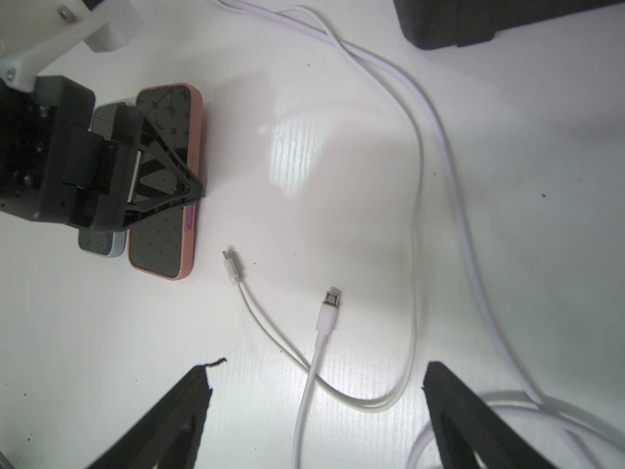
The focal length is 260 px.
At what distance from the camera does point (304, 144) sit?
187mm

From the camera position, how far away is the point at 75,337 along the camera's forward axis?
0.981ft

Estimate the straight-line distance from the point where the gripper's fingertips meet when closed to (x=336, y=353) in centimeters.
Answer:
7.3

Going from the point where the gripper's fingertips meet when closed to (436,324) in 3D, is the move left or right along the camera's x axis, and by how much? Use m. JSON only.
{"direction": "right", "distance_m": 0.066}

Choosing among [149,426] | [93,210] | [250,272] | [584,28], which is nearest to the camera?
[149,426]

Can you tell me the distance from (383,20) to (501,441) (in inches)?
8.03

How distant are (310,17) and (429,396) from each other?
23.0 centimetres

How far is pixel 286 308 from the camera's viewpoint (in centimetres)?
18.3

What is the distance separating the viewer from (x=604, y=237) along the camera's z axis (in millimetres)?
115

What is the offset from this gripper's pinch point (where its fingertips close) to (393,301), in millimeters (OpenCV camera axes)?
(46, -14, 56)

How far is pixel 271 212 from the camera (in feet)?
0.638

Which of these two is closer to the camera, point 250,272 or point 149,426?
point 149,426

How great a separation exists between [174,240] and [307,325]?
0.433 feet

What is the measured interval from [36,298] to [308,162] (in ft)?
1.367

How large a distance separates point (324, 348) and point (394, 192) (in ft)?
0.332

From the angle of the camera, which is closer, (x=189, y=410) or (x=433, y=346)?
(x=189, y=410)

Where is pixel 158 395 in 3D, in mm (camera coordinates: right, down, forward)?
(-134, 131, 231)

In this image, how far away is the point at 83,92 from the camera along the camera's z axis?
0.159 metres

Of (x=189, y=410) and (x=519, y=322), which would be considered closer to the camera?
(x=189, y=410)

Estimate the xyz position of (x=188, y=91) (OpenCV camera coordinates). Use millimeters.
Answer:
(-101, -109, 214)

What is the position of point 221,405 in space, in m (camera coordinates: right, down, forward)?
(-0.069, 0.121, 0.201)

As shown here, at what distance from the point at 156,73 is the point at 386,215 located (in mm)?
277

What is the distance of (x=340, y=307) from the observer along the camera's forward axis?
6.53 inches

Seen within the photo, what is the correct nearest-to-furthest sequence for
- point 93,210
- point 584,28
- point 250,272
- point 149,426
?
1. point 149,426
2. point 584,28
3. point 93,210
4. point 250,272

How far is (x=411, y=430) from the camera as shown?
14.3 cm

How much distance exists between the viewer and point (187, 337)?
0.222 m

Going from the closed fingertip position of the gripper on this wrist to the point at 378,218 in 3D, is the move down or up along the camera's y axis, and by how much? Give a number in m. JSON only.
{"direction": "up", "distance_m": 0.059}
